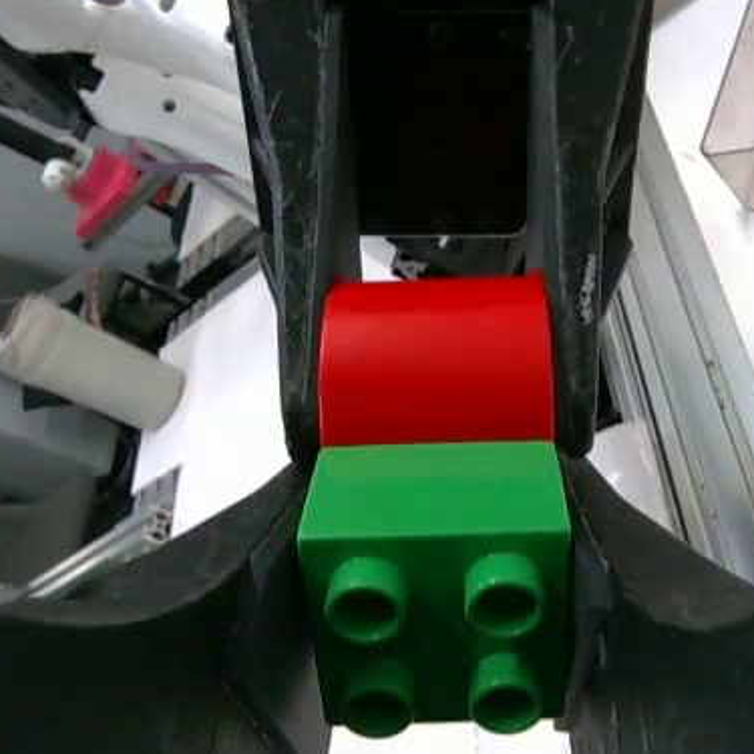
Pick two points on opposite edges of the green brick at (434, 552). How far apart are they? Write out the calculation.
Actual span ≈ 3.4 cm
Edges: (431, 444), (440, 720)
Apparent span = √((440 - 431)² + (720 - 444)²) = 276 px
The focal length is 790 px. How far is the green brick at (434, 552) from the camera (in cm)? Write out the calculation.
Depth = focal length · actual span / apparent span = 790 · 3.4 / 276 = 9.7 cm
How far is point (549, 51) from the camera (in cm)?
12.9
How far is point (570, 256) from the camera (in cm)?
12.0
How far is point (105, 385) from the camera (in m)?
0.827
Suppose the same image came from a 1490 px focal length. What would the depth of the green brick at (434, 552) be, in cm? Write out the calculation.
Depth = focal length · actual span / apparent span = 1490 · 3.4 / 276 = 18.4 cm
